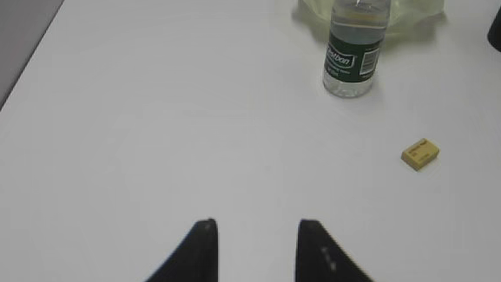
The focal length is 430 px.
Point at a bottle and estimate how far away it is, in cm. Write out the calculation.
Pixel: (363, 0)
Edges: (332, 15), (387, 23)
Span in pixels = √((387 − 332)² + (23 − 15)²) = 56 px
Physical span ≈ 5.6 cm
Depth = focal length × physical span / span in pixels = 430 × 5.6 / 56 = 43.0 cm
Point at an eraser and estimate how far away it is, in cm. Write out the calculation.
Pixel: (423, 152)
Edges: (407, 163), (433, 145)
Span in pixels = √((433 − 407)² + (163 − 145)²) = 32 px
Physical span ≈ 3.3 cm
Depth = focal length × physical span / span in pixels = 430 × 3.3 / 32 = 44.3 cm
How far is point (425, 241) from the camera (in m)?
0.38
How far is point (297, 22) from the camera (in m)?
0.61
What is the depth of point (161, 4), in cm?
64.0
